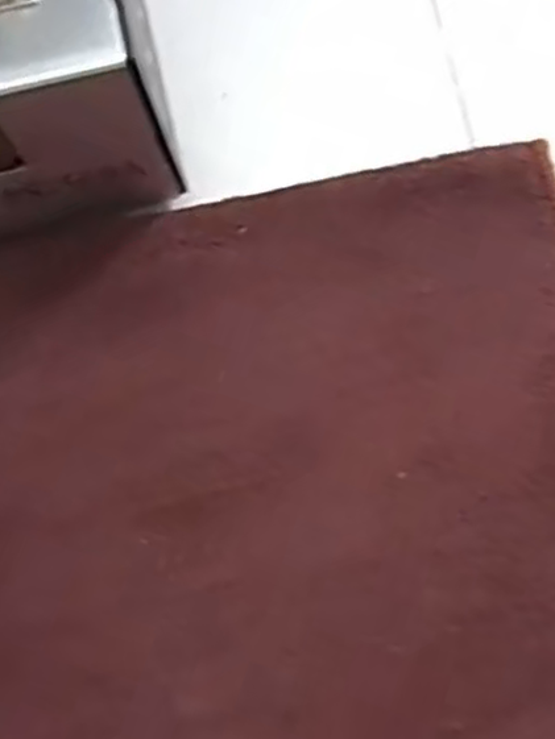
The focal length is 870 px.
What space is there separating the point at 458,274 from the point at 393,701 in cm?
12.5

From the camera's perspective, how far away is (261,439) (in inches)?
10.33

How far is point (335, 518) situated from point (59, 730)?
92 millimetres

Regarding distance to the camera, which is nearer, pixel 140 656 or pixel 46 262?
pixel 140 656

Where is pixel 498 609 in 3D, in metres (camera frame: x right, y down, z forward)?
(0.062, 0.067, 0.244)

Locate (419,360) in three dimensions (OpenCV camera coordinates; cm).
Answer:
(4.4, -0.3, 26.2)

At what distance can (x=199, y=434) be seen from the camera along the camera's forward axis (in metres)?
0.265

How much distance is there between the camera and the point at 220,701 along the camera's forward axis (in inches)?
9.63

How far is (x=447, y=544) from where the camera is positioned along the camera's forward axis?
0.249 m

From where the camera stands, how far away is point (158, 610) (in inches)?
9.90

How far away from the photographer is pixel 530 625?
0.242 m

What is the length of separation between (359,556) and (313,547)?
1.4 centimetres

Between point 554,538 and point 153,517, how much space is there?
0.380 ft

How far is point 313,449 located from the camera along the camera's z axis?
0.853ft

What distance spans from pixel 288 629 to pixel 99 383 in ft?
0.301

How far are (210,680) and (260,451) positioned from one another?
0.209 feet

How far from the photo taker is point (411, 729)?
0.239 m

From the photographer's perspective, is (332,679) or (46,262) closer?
(332,679)

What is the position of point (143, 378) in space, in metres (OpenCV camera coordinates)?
(-0.041, 0.002, 0.270)

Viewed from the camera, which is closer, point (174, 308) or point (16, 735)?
point (16, 735)

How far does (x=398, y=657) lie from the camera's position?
9.61 inches
